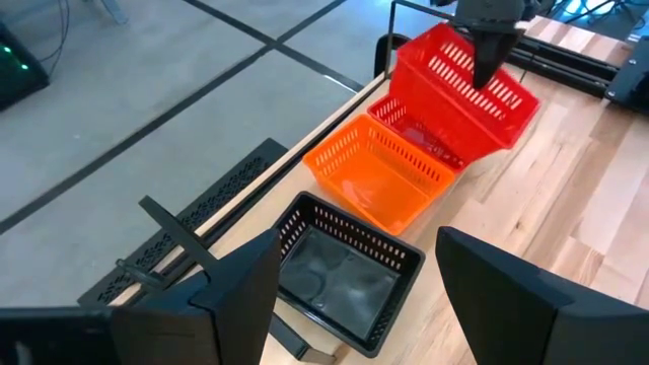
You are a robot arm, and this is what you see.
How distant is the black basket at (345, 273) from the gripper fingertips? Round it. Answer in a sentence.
Right now, the black basket at (345, 273) is 0.30m from the gripper tips.
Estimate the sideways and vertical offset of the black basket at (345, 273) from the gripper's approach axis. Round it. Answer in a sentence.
In gripper coordinates, pointing the fingers straight at the black basket at (345, 273) calls for a shift of 0.01m to the right and 0.18m down.
